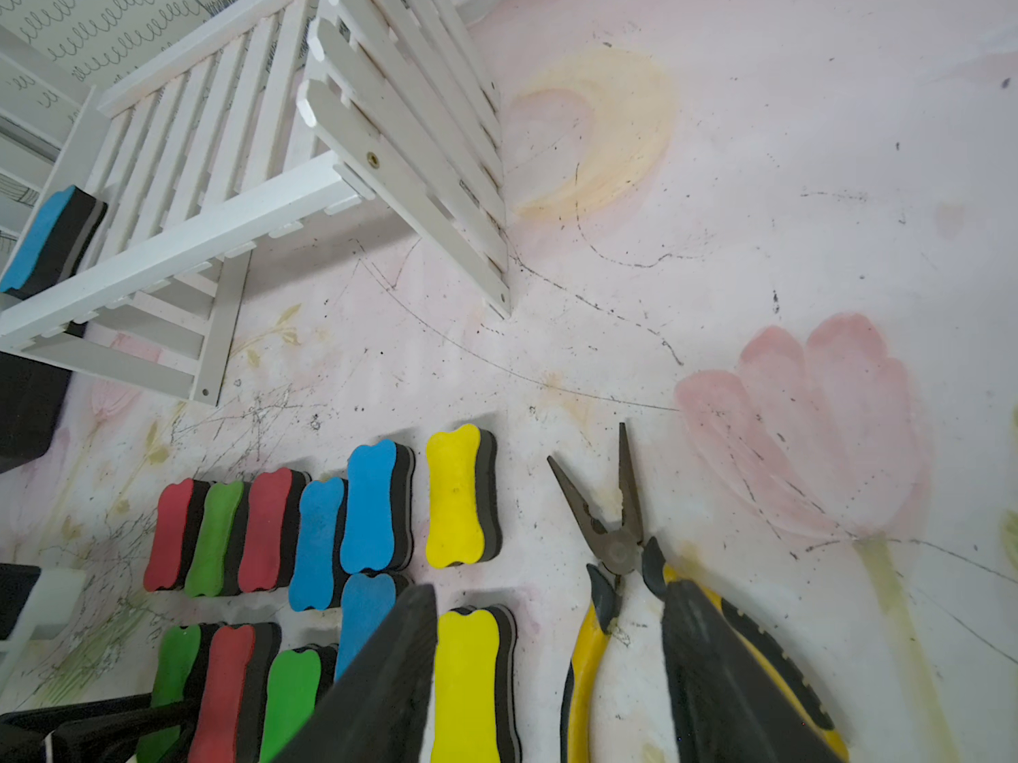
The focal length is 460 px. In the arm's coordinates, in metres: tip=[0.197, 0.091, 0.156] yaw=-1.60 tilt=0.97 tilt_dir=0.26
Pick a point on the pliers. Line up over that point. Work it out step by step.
Pliers: pixel (626, 551)
Going straight down, the gripper lands at: (657, 594)
Error right in the picture ≈ -0.013 m
Error up in the picture ≈ 0.017 m
Picture right, in the arm's axes = (cos(yaw), sin(yaw)) = (cos(-1.60), sin(-1.60)) = (-0.029, -1.000)
Picture up, in the arm's axes = (-sin(yaw), cos(yaw)) = (1.000, -0.029)
Move = error right × picture right + error up × picture up = -0.013 × (-0.029, -1.000) + 0.017 × (1.000, -0.029) = (0.017, 0.013) m
Target = tip + move = (0.197, 0.091) + (0.017, 0.013) = (0.214, 0.104) m
Distance to move = √(0.017² + 0.013²) = 0.021 m
Already lined up (within 0.02 m)? 0.021 ≥ 0.02, so no
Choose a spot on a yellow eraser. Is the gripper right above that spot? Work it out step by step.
Yellow eraser: pixel (462, 452)
Going straight down, the gripper lands at: (657, 594)
Error right in the picture ≈ -0.104 m
Error up in the picture ≈ 0.067 m
Picture right, in the arm's axes = (cos(yaw), sin(yaw)) = (cos(-1.60), sin(-1.60)) = (-0.029, -1.000)
Picture up, in the arm's axes = (-sin(yaw), cos(yaw)) = (1.000, -0.029)
Move = error right × picture right + error up × picture up = -0.104 × (-0.029, -1.000) + 0.067 × (1.000, -0.029) = (0.070, 0.102) m
Target = tip + move = (0.197, 0.091) + (0.070, 0.102) = (0.267, 0.193) m
Distance to move = √(0.070² + 0.102²) = 0.124 m
Lined up (within 0.02 m)? 0.124 ≥ 0.02, so no
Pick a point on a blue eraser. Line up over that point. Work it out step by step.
Blue eraser: pixel (376, 543)
Going straight down, the gripper lands at: (657, 594)
Error right in the picture ≈ -0.161 m
Error up in the picture ≈ 0.022 m
Picture right, in the arm's axes = (cos(yaw), sin(yaw)) = (cos(-1.60), sin(-1.60)) = (-0.029, -1.000)
Picture up, in the arm's axes = (-sin(yaw), cos(yaw)) = (1.000, -0.029)
Move = error right × picture right + error up × picture up = -0.161 × (-0.029, -1.000) + 0.022 × (1.000, -0.029) = (0.027, 0.160) m
Target = tip + move = (0.197, 0.091) + (0.027, 0.160) = (0.224, 0.251) m
Distance to move = √(0.027² + 0.160²) = 0.162 m
Already lined up (within 0.02 m)? 0.162 ≥ 0.02, so no
